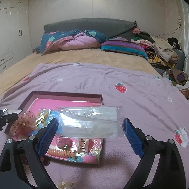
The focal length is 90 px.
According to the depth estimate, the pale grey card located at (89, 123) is 109 mm from the camera.
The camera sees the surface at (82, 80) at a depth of 443 mm.
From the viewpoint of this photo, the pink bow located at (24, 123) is 212 mm away.
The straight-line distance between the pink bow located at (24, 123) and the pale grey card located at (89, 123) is 251 mm.
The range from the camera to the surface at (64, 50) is 1126 mm.
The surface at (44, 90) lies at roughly 377 mm from the camera.
